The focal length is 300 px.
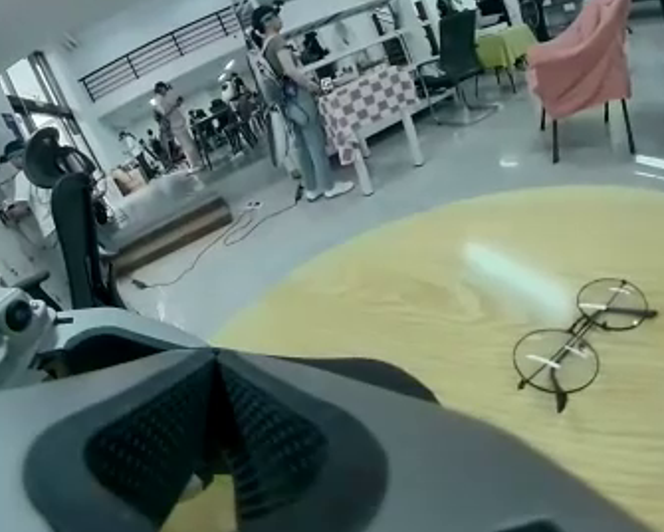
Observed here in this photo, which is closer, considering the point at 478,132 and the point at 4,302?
the point at 4,302

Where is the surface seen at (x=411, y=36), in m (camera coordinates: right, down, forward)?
(1.198, -2.737, 3.236)

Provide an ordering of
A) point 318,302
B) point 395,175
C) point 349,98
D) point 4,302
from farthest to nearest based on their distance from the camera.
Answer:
point 395,175
point 349,98
point 318,302
point 4,302

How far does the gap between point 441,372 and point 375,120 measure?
2.054m

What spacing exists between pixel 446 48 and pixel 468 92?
4.720ft

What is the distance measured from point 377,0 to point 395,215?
2.595 m

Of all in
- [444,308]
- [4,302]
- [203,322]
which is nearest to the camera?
[4,302]

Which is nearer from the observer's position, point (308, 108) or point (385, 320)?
point (385, 320)

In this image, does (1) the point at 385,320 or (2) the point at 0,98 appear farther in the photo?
(2) the point at 0,98

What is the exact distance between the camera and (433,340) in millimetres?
249

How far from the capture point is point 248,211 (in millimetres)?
2738

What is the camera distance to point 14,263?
5.015ft

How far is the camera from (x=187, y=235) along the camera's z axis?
256.1 cm

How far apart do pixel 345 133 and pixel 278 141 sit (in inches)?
22.78

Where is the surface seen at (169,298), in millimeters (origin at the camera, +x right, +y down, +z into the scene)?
(-1100, 267, 1892)

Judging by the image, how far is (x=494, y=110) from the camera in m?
2.789

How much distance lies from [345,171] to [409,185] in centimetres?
74.9

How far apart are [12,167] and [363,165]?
326.3 centimetres

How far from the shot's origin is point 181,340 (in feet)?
0.587

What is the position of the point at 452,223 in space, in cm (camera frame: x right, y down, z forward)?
(14.0, -4.5, 35.6)

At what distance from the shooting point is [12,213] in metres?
1.594

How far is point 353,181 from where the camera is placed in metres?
2.495

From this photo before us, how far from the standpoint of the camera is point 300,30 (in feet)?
7.941
